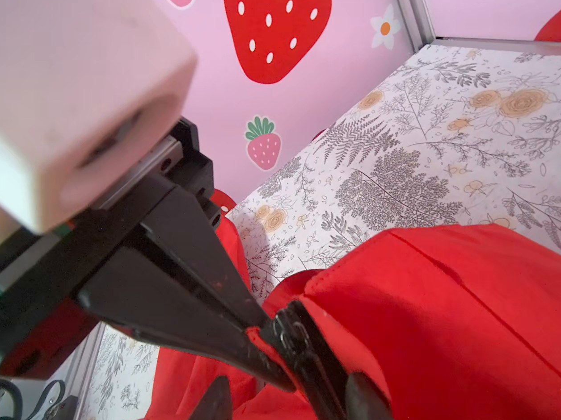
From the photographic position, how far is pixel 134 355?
1.391 ft

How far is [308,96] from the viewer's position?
0.542m

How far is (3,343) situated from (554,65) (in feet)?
1.498

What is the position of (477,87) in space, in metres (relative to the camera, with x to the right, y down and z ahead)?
(0.236, -0.136, 0.360)

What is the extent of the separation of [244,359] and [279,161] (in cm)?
50.1

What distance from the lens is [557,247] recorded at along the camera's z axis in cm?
20.3

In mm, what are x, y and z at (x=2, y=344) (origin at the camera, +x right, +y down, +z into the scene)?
(-69, 31, 75)

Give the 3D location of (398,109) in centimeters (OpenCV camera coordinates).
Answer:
(16.8, -13.2, 42.9)

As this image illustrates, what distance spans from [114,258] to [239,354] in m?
0.049

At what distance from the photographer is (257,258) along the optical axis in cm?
40.0

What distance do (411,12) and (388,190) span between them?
32.5 cm

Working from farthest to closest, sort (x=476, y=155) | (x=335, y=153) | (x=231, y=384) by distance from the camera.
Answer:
(x=335, y=153), (x=476, y=155), (x=231, y=384)

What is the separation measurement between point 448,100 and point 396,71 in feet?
0.522

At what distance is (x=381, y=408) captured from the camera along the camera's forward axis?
0.245ft

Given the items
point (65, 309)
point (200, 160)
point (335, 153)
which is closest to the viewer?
point (65, 309)

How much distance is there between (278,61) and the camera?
0.503 meters

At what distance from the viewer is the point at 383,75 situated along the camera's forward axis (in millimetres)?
557

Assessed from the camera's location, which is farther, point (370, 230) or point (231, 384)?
point (370, 230)

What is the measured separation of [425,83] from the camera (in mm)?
429

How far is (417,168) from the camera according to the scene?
0.332 metres

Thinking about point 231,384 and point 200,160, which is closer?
point 200,160

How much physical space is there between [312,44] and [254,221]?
288 millimetres

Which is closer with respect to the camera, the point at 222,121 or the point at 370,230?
the point at 370,230
